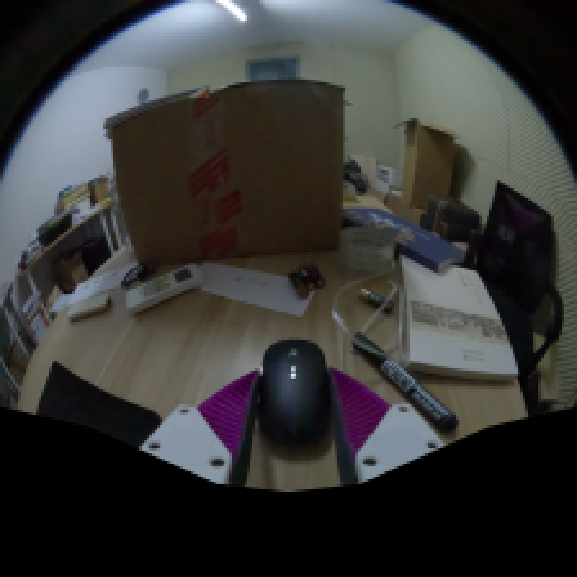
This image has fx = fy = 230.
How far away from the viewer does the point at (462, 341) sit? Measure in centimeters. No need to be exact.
approx. 19 centimeters
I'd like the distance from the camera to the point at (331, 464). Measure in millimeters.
approx. 129 millimeters
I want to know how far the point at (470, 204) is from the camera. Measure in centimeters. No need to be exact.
approx. 127 centimeters
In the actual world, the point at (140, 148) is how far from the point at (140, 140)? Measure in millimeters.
approx. 15 millimeters
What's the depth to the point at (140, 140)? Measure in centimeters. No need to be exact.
approx. 25 centimeters
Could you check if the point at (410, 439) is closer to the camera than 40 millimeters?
no
